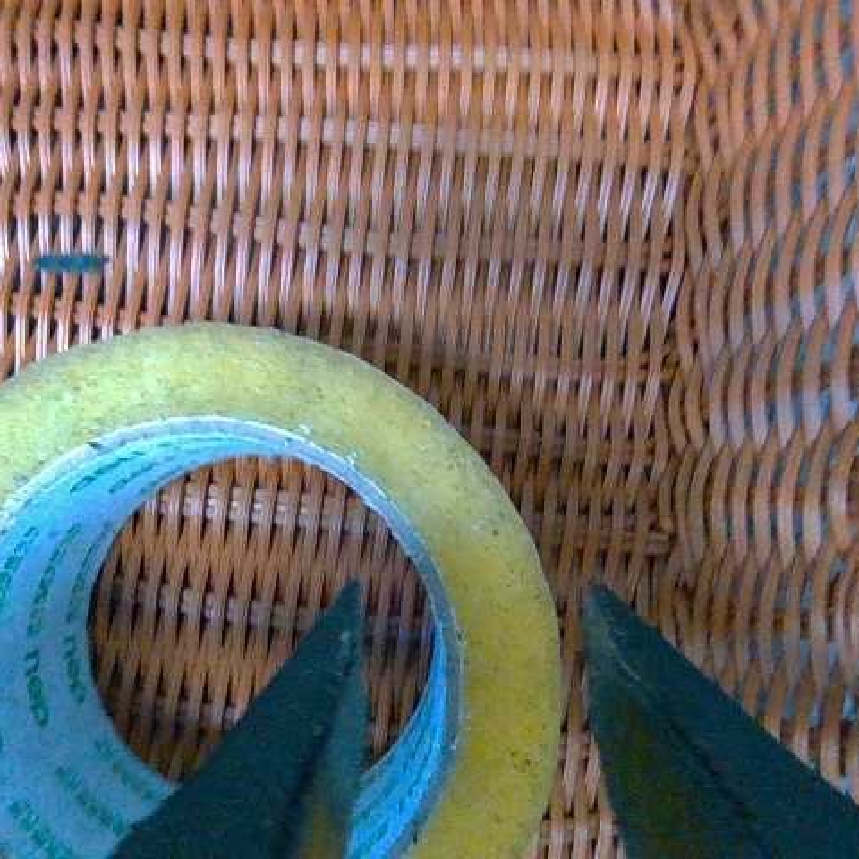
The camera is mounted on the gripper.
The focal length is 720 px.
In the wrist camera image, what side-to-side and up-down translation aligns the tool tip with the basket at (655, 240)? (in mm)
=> right by 49 mm / up by 29 mm
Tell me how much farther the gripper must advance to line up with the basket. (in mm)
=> roughly 83 mm
